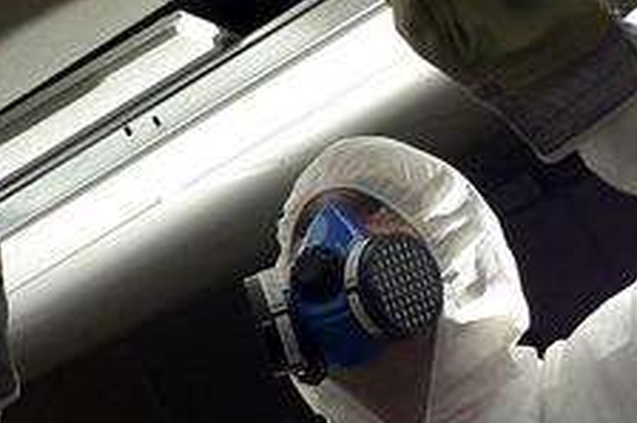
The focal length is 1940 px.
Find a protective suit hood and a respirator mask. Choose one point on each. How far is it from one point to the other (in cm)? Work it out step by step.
Protective suit hood: pixel (462, 271), depth ≈ 183.5 cm
Respirator mask: pixel (345, 296), depth ≈ 175.9 cm
Gap across the image ≈ 11.7 cm
Depth gap = 183.5 - 175.9 = 7.6 cm
Straight-line distance = √(gap across the image² + depth gap²) = √(11.7² + 7.6²) = 14.0 cm
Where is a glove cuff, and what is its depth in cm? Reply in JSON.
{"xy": [570, 97], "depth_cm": 133.4}
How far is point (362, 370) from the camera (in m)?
1.82
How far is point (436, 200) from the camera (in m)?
1.85
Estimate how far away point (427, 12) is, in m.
1.25
